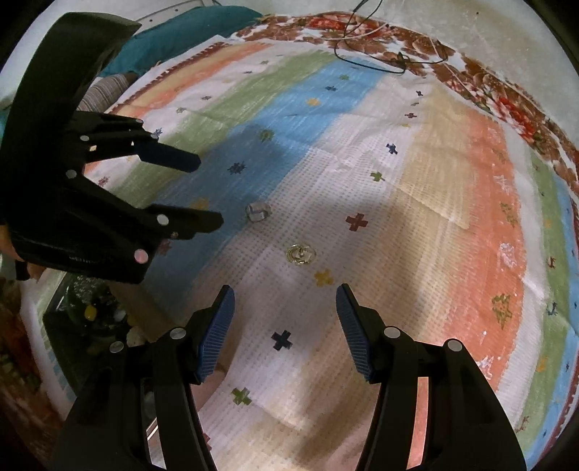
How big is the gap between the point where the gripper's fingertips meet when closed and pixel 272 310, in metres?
0.035

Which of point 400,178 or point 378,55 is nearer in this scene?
point 400,178

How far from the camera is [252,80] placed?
1.098 feet

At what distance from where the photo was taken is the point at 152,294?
16.8 cm

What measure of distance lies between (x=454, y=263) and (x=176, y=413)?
21.9 centimetres

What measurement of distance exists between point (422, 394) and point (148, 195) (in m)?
0.332

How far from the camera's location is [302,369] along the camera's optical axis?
0.135 meters

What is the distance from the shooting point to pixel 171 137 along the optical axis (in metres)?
0.269

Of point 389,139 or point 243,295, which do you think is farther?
point 389,139

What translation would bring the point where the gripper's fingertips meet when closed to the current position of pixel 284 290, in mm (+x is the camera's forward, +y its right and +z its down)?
(34, -4, 4)

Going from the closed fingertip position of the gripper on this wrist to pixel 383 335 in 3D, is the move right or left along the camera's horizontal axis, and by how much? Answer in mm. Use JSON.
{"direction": "right", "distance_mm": 35}

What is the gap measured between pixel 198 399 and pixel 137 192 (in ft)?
0.761

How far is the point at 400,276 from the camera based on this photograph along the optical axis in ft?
0.528

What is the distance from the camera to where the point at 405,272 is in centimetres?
16.2

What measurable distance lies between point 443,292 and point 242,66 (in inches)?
21.13

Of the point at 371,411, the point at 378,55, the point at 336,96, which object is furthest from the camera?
the point at 378,55

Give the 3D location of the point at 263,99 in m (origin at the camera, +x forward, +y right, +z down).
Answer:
(0.296, -0.039, -0.212)

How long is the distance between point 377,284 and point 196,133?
0.941 feet

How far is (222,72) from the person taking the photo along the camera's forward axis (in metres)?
0.373

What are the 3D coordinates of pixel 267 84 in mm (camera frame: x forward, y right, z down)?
(319, -36, -262)

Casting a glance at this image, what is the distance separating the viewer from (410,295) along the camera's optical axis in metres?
0.154

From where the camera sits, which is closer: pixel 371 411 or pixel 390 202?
pixel 371 411

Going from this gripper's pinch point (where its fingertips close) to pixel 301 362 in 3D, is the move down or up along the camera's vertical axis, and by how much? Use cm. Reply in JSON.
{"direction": "down", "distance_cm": 5.1}

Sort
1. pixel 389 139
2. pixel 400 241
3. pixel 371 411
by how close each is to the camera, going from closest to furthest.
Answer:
pixel 371 411 < pixel 400 241 < pixel 389 139

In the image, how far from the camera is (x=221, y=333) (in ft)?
0.299

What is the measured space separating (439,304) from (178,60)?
0.838 m

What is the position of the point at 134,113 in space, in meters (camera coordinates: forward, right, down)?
(0.334, -0.327, -0.260)
